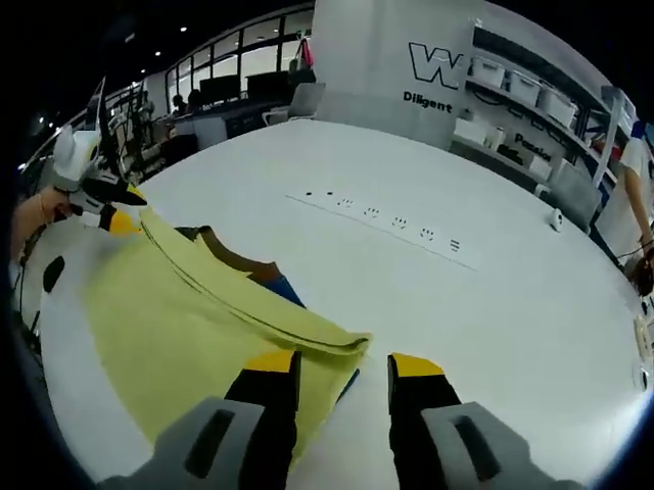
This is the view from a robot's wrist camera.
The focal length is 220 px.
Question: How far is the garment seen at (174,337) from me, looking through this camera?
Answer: I'd say 14.0 centimetres.

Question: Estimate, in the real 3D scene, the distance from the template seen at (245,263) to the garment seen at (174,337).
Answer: About 10.8 centimetres apart.

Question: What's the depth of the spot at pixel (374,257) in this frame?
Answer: 23.9 centimetres or so.

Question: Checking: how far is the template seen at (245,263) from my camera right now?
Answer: Its depth is about 21.2 centimetres.

